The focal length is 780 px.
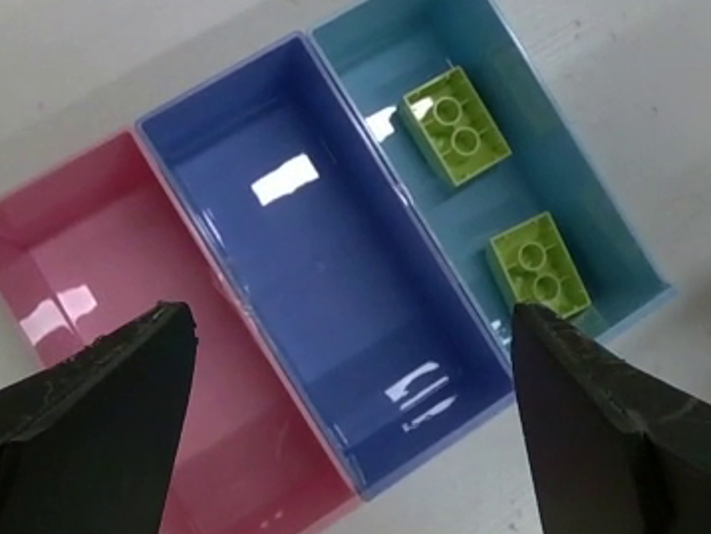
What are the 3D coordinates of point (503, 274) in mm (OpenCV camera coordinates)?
(68, 3, 353)

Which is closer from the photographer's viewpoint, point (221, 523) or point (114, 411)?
point (114, 411)

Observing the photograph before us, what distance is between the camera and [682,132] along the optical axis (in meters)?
0.389

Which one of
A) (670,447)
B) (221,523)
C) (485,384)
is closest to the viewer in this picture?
(670,447)

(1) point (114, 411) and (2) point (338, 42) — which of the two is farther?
(2) point (338, 42)

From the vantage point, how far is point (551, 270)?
0.362 metres

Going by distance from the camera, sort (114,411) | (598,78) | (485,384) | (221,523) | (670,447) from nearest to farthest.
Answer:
1. (670,447)
2. (114,411)
3. (485,384)
4. (221,523)
5. (598,78)

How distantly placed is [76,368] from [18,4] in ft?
1.015

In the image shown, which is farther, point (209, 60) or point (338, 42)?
point (209, 60)

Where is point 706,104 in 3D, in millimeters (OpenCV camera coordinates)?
(181, -84, 391)

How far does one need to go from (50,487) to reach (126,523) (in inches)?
1.12

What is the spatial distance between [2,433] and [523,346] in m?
0.085

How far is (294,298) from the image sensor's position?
0.362 meters

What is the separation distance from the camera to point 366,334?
14.34 inches

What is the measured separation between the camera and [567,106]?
38.4cm

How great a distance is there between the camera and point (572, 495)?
10.5 centimetres

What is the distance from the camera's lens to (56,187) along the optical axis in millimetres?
305

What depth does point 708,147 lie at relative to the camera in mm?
390

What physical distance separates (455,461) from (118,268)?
0.590 feet

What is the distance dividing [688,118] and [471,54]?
0.125 meters

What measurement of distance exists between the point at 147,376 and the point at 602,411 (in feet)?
0.231

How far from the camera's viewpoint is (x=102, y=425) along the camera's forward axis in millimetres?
105

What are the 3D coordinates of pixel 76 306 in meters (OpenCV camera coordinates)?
(-0.125, 0.018, 0.352)
